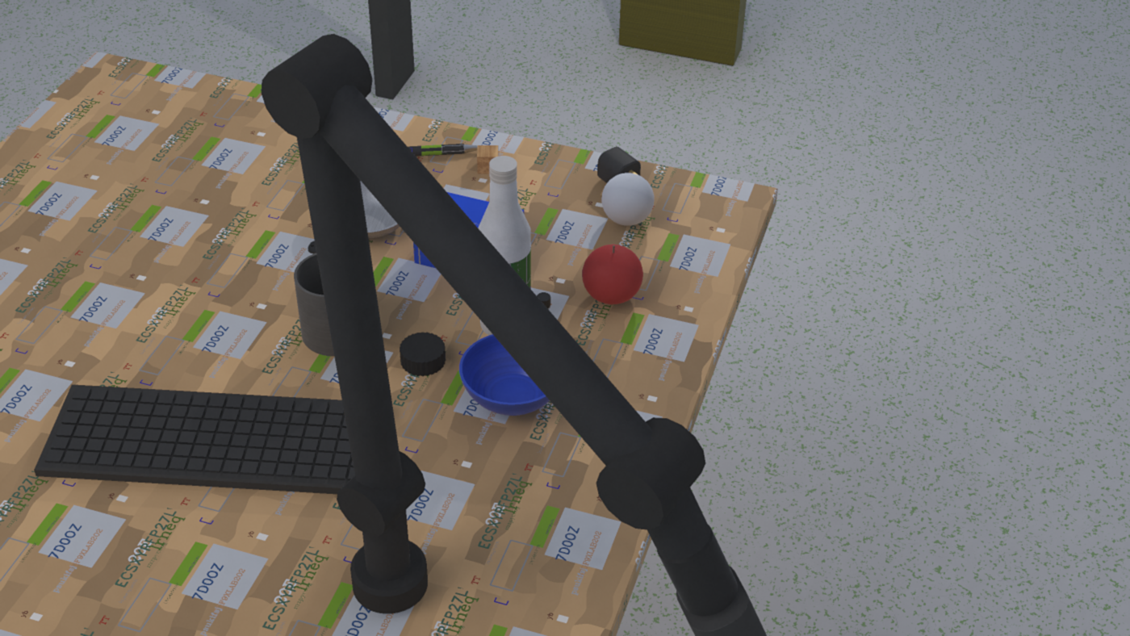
**depth from camera for the point at (x=328, y=459)
In m, please.**
1.6 m.

**Less than 5.7 m from the camera: is that where the point at (x=571, y=22) is? Answer yes or no.**
Yes.

**distance from camera to the marker located at (x=442, y=149), in m?**
2.1 m.

**If I'm looking through this camera, how far away is the cube located at (x=485, y=157), in m?**
2.0 m.

